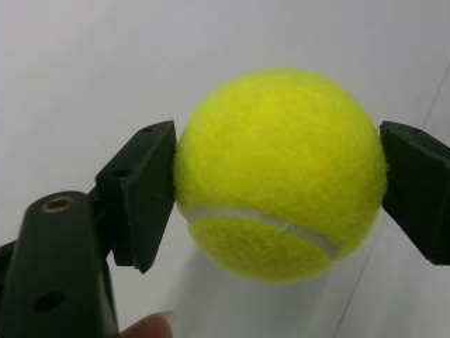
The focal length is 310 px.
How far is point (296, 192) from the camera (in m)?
0.067
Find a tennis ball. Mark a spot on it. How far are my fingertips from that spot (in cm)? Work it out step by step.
Where the fingertips would meet: pixel (270, 155), depth ≈ 10.8 cm
Tennis ball: pixel (280, 164), depth ≈ 6.6 cm
Forward = object depth - fingertip depth = 6.6 - 10.8 = -4.2 cm
Right of the fingertips ≈ 0.0 cm
Down from the fingertips ≈ 0.4 cm
Total distance = √(forward² + right² + down²) = √((-4.2)² + 0.0² + 0.4²) = 4.2 cm
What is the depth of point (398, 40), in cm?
22.4
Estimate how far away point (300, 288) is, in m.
0.162
